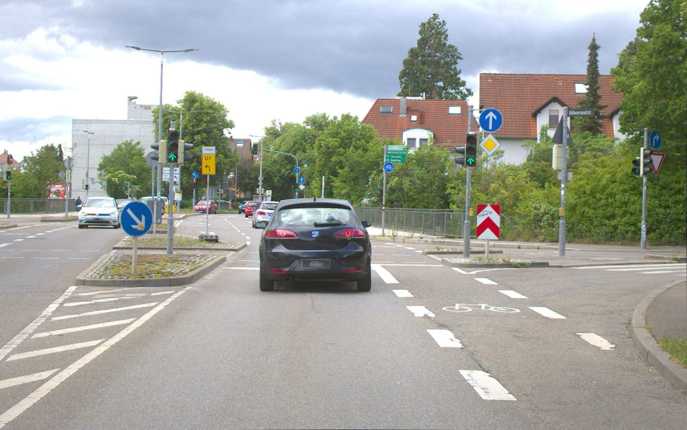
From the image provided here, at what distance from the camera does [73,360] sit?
36.0 feet

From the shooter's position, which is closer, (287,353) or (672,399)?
(672,399)

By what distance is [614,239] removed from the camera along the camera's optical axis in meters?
40.6

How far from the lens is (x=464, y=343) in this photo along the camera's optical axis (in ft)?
40.6

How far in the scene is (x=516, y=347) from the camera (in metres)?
12.1

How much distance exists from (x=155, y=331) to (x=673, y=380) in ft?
18.6

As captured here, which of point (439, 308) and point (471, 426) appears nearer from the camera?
point (471, 426)

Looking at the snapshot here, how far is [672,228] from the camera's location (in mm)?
39411

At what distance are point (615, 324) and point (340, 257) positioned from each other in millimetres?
4596

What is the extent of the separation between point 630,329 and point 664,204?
26059 mm

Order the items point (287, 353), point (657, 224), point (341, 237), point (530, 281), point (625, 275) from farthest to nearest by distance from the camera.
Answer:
point (657, 224), point (625, 275), point (530, 281), point (341, 237), point (287, 353)

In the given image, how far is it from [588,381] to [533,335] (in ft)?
10.6

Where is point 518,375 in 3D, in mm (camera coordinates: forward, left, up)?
(10254, -1480, -1368)

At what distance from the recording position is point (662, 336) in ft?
41.4

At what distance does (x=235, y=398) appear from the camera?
29.8 feet

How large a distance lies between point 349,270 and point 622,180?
25.7 meters

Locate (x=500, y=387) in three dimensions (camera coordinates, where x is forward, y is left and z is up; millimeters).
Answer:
(9578, -1245, -1372)

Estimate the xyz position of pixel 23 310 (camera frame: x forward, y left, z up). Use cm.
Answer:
(1562, 405, -126)

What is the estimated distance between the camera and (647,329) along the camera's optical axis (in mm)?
13313

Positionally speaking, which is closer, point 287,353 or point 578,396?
point 578,396

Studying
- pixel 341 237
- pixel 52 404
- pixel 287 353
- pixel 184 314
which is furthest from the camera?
pixel 341 237

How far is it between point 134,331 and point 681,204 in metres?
28.7

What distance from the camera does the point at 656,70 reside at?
38.0m
